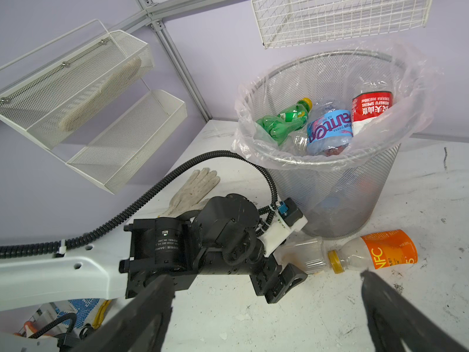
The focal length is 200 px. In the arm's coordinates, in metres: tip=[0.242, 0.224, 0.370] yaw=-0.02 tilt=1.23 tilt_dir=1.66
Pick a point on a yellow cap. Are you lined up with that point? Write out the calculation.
Yellow cap: pixel (333, 255)
Where the gripper would land if lowered vertically: (322, 341)
Error right in the image ≈ 0.049 m
Error up in the image ≈ 0.120 m
Image right, in the arm's axes = (cos(yaw), sin(yaw)) = (cos(-0.02), sin(-0.02)) = (1.000, -0.020)
Image up, in the arm's axes = (-sin(yaw), cos(yaw)) = (0.020, 1.000)
Move = error right * image right + error up * image up = 0.049 * (1.000, -0.020) + 0.120 * (0.020, 1.000) = (0.051, 0.119) m
New position = tip + move = (0.242, 0.224) + (0.051, 0.119) = (0.293, 0.343) m
Length of the move = sqrt(0.051^2 + 0.119^2) = 0.129 m
Lined up (within 0.02 m)? 0.129 >= 0.02, so no
